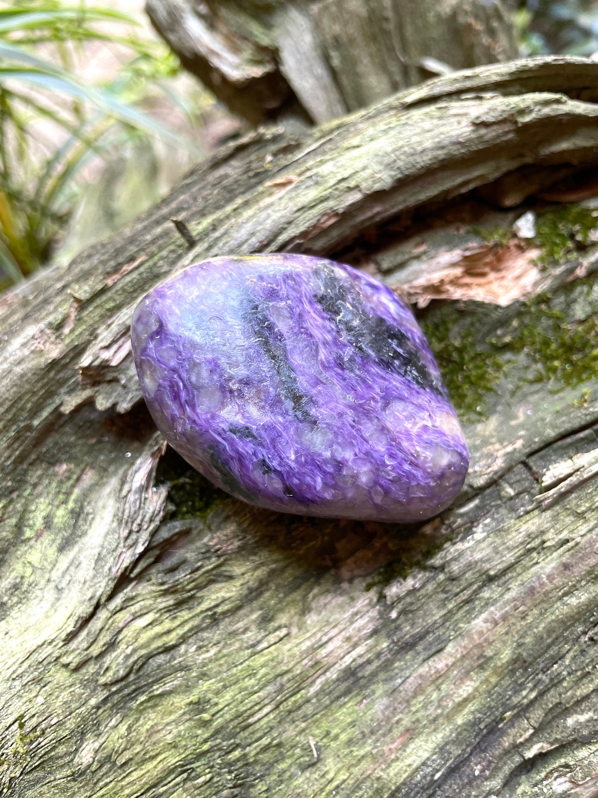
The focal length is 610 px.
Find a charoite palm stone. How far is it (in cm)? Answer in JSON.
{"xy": [299, 389], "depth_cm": 9.5}
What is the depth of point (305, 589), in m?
0.10
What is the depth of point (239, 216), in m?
0.12
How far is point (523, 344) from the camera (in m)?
0.12
